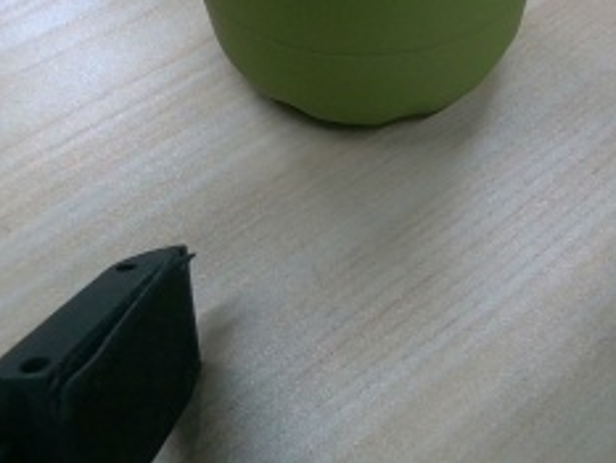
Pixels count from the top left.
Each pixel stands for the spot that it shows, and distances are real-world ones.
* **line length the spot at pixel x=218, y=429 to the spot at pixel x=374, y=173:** 5.8 centimeters
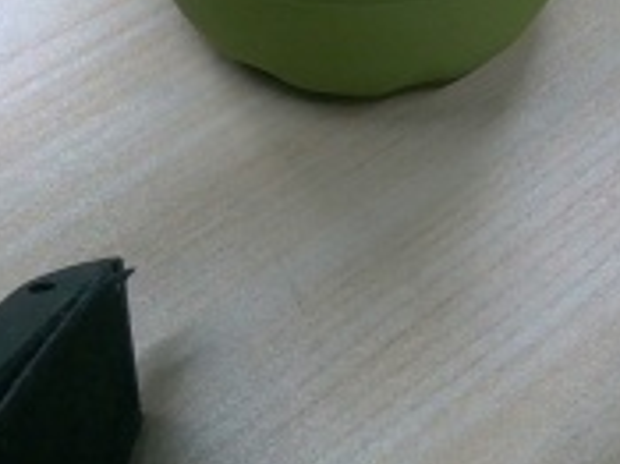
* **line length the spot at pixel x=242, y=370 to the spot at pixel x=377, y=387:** 1.9 centimeters
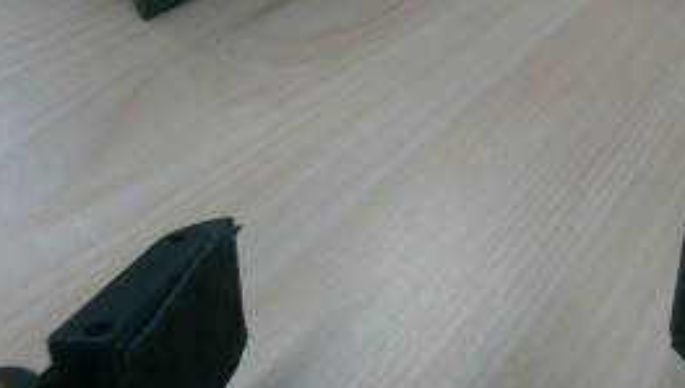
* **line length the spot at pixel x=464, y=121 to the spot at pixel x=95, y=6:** 13.0 centimeters
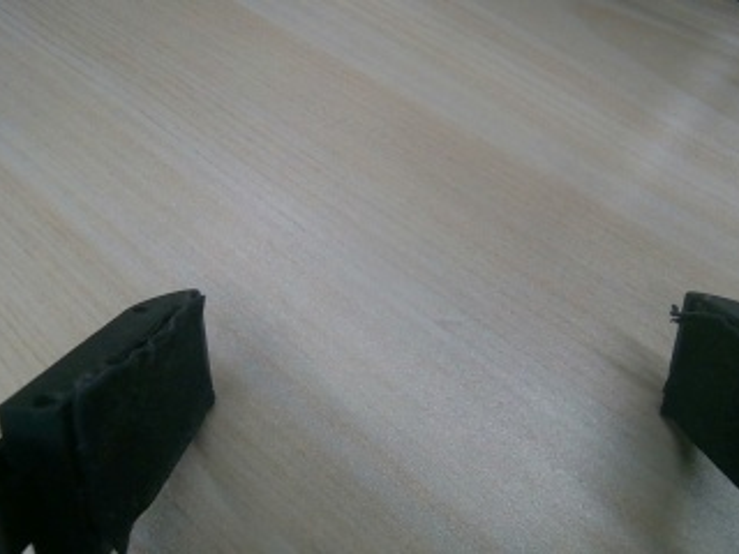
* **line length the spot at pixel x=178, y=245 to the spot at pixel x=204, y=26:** 7.7 centimeters
